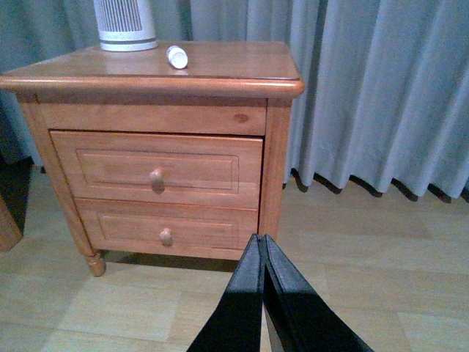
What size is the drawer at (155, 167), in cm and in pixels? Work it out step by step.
Real size ~ 37.3 cm
Opposite edges: (60, 161), (259, 174)
Size in the image = sqrt((259 - 60)**2 + (174 - 161)**2) = 199 px
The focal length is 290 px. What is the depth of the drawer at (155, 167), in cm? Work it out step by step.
Depth = focal length * real size / size in the image = 290 * 37.3 / 199 = 54.4 cm
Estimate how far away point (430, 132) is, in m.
0.90
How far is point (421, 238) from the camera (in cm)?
85.7
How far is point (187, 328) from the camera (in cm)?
63.0
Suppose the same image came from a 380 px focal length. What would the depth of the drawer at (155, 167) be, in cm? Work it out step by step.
Depth = focal length * real size / size in the image = 380 * 37.3 / 199 = 71.2 cm
